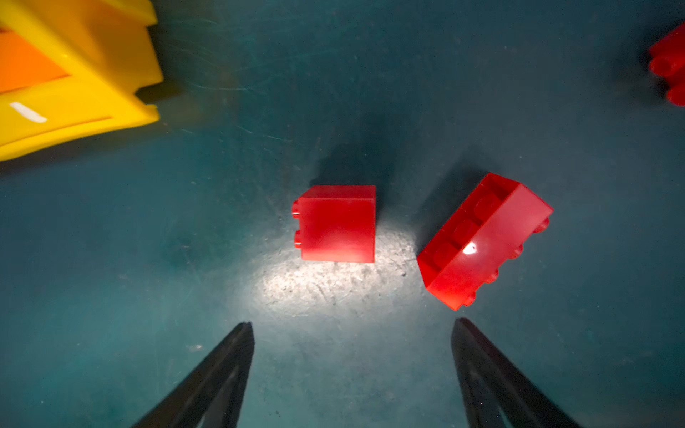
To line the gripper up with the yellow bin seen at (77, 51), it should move 104 mm to the left and 94 mm up.
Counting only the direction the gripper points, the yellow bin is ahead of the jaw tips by 49 mm.
